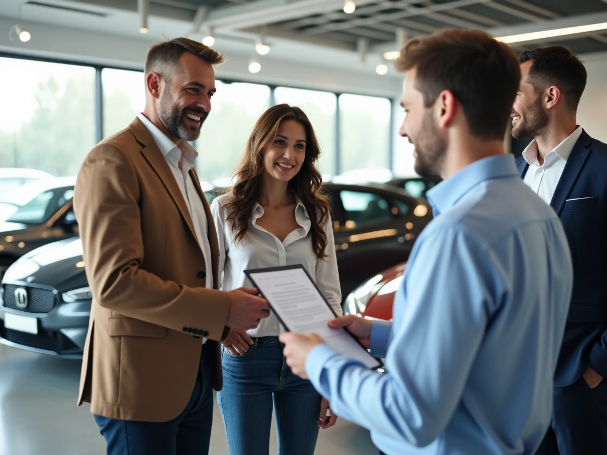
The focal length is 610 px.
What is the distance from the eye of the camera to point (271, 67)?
11025mm

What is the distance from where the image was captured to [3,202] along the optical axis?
5982mm

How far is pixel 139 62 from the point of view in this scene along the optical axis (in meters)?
9.35

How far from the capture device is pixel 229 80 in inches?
432

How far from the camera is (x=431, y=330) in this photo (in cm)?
94

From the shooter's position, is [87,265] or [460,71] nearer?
[460,71]

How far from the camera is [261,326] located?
198 cm

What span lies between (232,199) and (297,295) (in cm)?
88

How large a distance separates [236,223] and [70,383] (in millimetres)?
2545

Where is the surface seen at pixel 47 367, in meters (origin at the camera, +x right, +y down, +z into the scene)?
(-1.85, 1.01, 4.35)

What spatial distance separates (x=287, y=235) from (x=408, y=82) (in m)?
1.10

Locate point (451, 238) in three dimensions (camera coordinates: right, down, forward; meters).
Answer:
(0.23, 0.02, 0.96)

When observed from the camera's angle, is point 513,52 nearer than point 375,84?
Yes

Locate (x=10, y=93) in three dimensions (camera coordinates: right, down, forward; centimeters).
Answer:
(-411, -187, 842)

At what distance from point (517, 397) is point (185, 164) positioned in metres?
1.20

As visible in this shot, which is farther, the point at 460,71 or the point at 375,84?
the point at 375,84

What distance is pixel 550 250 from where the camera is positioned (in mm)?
1062

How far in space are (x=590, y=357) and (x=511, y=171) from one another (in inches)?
38.2

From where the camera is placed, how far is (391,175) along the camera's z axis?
1431 centimetres

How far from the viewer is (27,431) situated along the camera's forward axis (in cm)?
326

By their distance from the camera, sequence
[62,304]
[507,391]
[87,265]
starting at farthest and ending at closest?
[62,304] > [87,265] > [507,391]

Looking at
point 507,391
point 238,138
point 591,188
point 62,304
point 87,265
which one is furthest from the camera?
point 238,138

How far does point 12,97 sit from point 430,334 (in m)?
8.87
